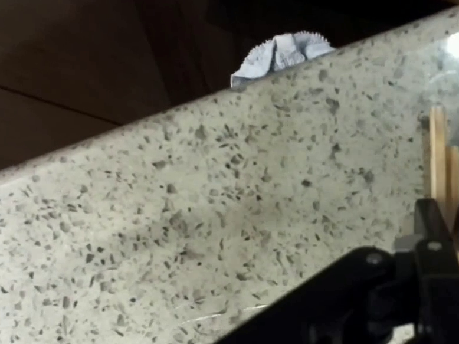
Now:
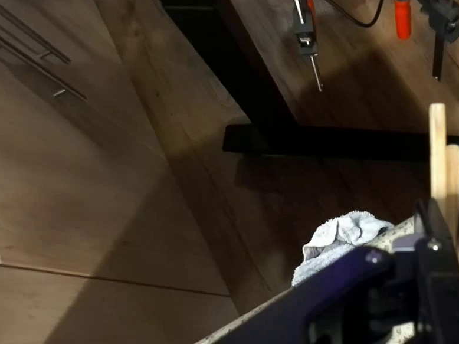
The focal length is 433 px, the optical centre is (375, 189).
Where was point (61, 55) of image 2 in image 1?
out of view
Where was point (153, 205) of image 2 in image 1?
[92, 17]
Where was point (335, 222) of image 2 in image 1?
[272, 43]
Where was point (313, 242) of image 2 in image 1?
[243, 71]
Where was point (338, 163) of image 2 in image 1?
[330, 17]
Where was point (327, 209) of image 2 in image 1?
hidden
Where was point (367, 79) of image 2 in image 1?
out of view
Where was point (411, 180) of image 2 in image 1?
hidden
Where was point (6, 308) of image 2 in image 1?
out of view
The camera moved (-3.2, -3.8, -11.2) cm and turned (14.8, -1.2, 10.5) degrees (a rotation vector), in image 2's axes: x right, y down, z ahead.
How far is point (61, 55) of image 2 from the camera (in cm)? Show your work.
Match in image 1: out of view, so can't triangulate
Depth ≈ 81.3 cm
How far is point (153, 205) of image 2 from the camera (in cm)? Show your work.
Match in image 1: (92, 17)
Lens distortion: small
With the camera's turn undone = (92, 17) rotated by (-14.8, 1.2, -10.5) degrees = (103, 187)
Parallax in x = 103 − 153 = -50 px
Pixels from centre = 103 − 375 = -272 px
Depth = (focal length × move right − pixels from centre × move ahead) / parallax = (433 × (-3.2) − (-272) × (-11.2)) / (-50) = (-1385.6 − 3046.4) / (-50) = -4432 / (-50) = 88.6 cm
